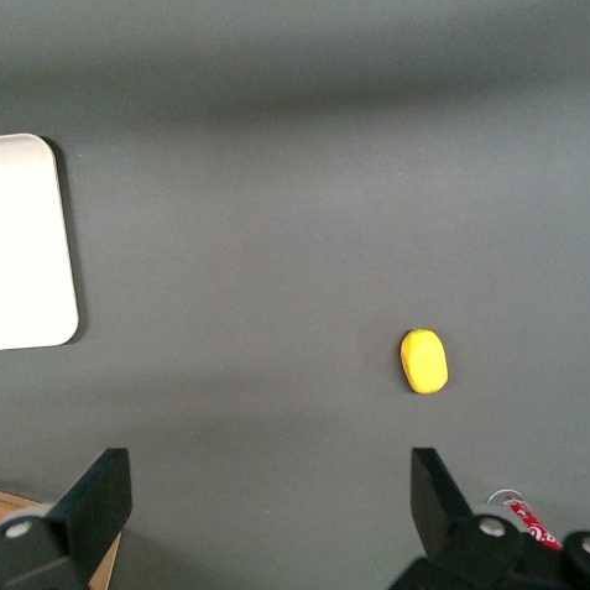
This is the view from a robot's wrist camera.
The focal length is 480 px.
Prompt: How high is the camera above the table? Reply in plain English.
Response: The camera is at 596mm.

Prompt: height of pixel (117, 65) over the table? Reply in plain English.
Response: It's 0mm up.

